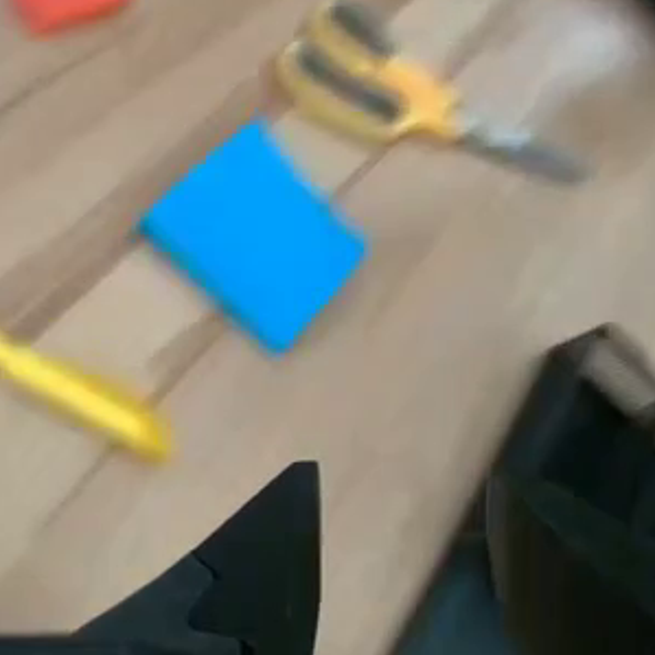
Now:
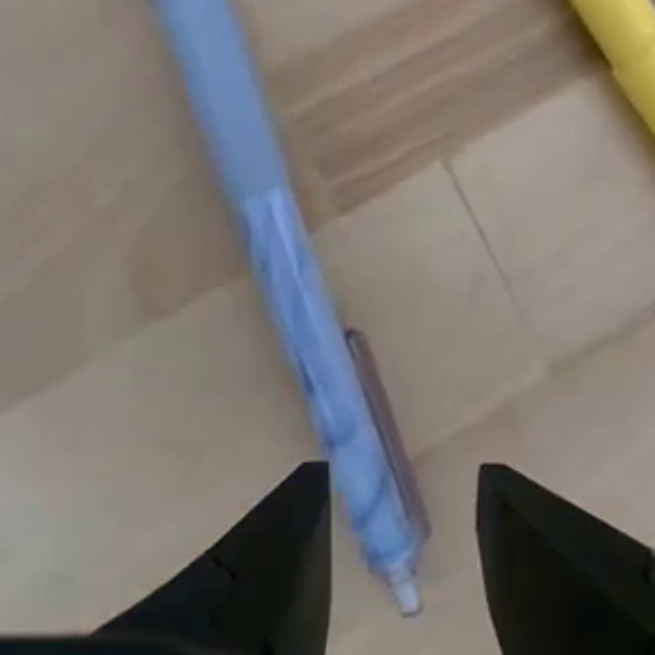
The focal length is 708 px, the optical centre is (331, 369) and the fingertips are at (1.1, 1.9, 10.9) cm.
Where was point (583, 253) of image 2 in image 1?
[26, 466]
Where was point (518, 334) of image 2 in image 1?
[6, 520]
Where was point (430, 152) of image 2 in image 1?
out of view
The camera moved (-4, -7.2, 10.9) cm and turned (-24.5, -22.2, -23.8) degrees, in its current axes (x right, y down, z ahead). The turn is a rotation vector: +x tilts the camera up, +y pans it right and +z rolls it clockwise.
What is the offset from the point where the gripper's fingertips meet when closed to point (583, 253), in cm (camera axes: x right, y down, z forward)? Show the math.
Same point in image 1: (26, 466)
Lens distortion: small
Corrected for the turn = (26, 466) rotated by (24.5, 22.2, 23.8) degrees = (355, 92)
Shift in x = 355 - 583 = -228 px
Pixels from centre = 355 - 331 = 24 px
Depth = (focal length · move right - pixels from centre · move ahead) / shift = (708 · (-4) - 24 · 10.9) / (-228) = (-2832 - 261.6) / (-228) = -3093.6 / (-228) = 13.6 cm
Right of the camera = (x - centre x) · depth / focal length = (583 - 331) · 13.6 / 708 = 4.8 cm
Down from the camera = (y - centre y) · depth / focal length = (253 - 369) · 13.6 / 708 = -2.2 cm
From the fingertips = (right, down, depth) - fingertips = (4.8, -2.2, 13.6) - (1.1, 1.9, 10.9) = (3.7, -4.1, 2.7) cm
Between the fingers? no
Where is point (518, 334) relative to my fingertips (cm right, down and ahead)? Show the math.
Same point in image 1: (6, 520)
Lens distortion: small
Corrected for the turn = (6, 520) rotated by (24.5, 22.2, 23.8) degrees = (323, 136)
Shift in y = 136 - 334 = -198 px
Pixels from centre = 136 - 369 = -233 px
Depth = (focal length · move down - pixels from centre · move ahead) / shift = (708 · (-7.2) - (-233) · 10.9) / (-198) = (-5097.6 - (-2539.7)) / (-198) = -2557.9 / (-198) = 12.9 cm
Right of the camera = (x - centre x) · depth / focal length = (518 - 331) · 12.9 / 708 = 3.4 cm
Down from the camera = (y - centre y) · depth / focal length = (334 - 369) · 12.9 / 708 = -0.6 cm
From the fingertips = (right, down, depth) - fingertips = (3.4, -0.6, 12.9) - (1.1, 1.9, 10.9) = (2.3, -2.5, 2.0) cm
Between the fingers? no
